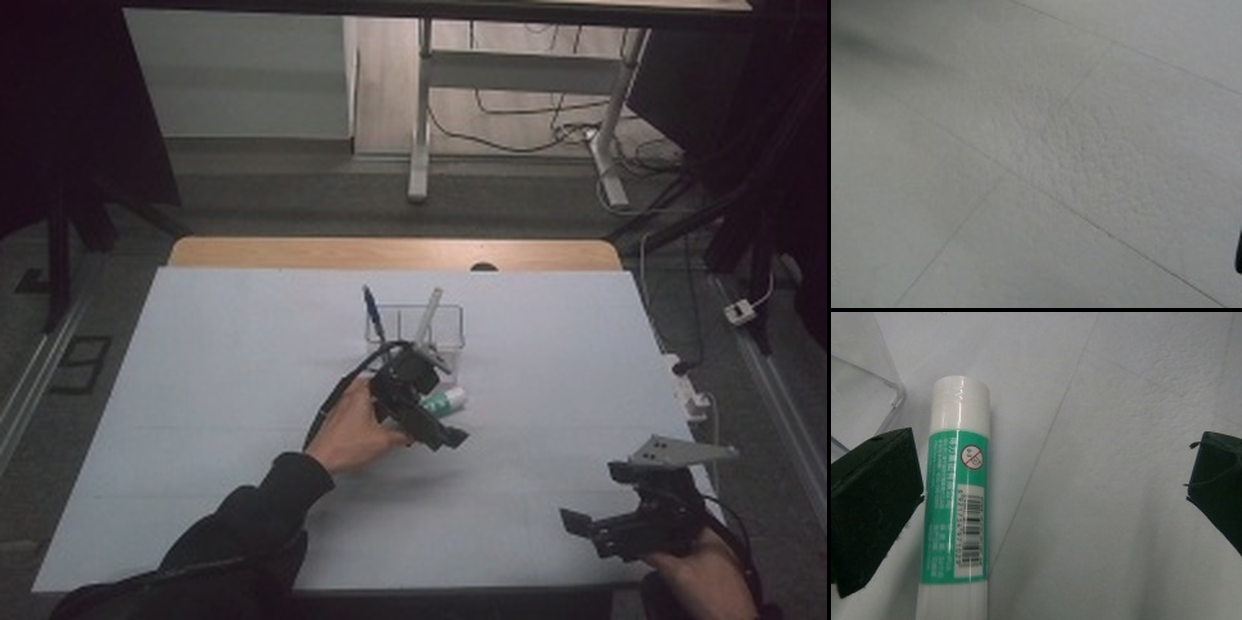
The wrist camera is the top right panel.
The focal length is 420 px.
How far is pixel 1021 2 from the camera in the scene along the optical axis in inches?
10.03

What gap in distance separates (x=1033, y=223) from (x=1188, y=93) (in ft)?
0.323

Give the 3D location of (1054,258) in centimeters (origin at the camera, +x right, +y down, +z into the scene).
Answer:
(0.7, 4.4, 17.8)

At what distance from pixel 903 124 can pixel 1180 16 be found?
160 mm

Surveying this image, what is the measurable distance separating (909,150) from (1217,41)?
167mm

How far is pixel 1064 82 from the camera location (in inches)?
8.77

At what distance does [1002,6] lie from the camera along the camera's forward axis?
0.835 feet

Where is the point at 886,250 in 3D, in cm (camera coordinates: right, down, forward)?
(-6.9, 4.4, 18.5)

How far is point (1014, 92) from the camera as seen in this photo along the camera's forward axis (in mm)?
222

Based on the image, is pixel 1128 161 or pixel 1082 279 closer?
pixel 1082 279

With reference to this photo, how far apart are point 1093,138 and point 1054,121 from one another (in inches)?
0.83

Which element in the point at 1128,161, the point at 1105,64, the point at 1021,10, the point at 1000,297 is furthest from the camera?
the point at 1021,10

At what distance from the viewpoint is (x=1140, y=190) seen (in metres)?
0.190

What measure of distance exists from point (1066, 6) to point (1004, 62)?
52 mm

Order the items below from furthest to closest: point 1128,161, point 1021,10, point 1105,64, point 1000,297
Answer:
point 1021,10
point 1105,64
point 1128,161
point 1000,297

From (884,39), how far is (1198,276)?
0.212 metres

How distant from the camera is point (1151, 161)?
0.643ft

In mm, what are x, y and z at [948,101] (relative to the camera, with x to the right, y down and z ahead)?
(-48, -28, 223)

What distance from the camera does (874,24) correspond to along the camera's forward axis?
25.9 centimetres

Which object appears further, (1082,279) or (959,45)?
(959,45)

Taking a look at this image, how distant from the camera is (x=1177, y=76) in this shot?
0.218 metres

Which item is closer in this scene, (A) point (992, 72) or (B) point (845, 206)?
(B) point (845, 206)

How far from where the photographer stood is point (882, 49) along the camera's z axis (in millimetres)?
247
